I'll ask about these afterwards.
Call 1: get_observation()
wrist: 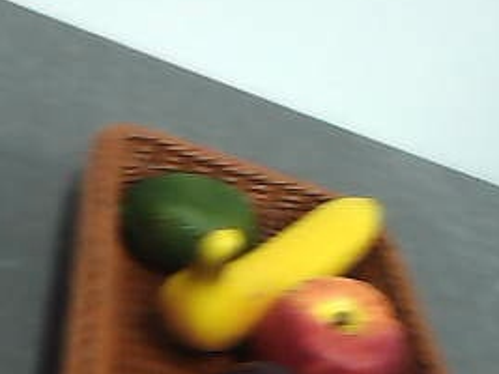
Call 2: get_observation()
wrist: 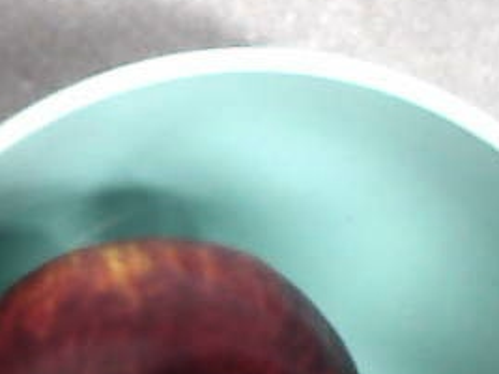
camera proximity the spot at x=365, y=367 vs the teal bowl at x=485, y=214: teal bowl at x=485, y=214
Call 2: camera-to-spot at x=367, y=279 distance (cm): 15.7
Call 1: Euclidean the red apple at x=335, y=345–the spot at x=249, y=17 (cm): 44.0
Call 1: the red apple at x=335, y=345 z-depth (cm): 39.0
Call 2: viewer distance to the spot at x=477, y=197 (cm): 13.1
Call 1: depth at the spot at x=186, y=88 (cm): 75.1
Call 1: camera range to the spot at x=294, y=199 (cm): 52.9
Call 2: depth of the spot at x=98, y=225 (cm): 15.2
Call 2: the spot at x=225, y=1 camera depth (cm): 17.3
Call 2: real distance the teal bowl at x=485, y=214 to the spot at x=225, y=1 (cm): 7.1
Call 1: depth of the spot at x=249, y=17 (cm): 76.7
